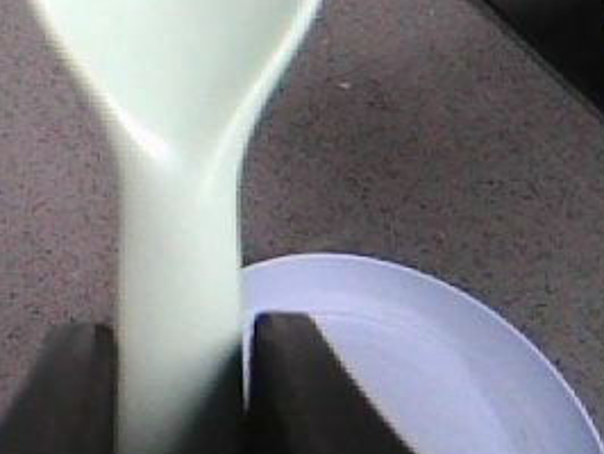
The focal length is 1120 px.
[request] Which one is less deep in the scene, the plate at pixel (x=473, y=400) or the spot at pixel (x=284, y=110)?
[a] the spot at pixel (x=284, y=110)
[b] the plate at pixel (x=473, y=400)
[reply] b
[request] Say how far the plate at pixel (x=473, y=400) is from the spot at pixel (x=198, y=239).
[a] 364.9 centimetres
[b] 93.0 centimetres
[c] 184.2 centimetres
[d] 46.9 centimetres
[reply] d
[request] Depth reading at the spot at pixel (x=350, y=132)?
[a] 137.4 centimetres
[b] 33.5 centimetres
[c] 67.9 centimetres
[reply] c
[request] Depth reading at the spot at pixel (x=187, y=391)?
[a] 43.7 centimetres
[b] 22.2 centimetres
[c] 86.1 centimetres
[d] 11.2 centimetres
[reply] d
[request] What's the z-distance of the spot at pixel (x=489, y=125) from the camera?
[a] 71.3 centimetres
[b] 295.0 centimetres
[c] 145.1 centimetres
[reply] a
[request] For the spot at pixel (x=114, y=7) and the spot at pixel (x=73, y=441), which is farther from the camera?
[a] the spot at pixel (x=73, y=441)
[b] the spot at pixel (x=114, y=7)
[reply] b
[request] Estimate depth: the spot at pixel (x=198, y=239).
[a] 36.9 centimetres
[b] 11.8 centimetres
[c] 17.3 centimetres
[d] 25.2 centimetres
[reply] b
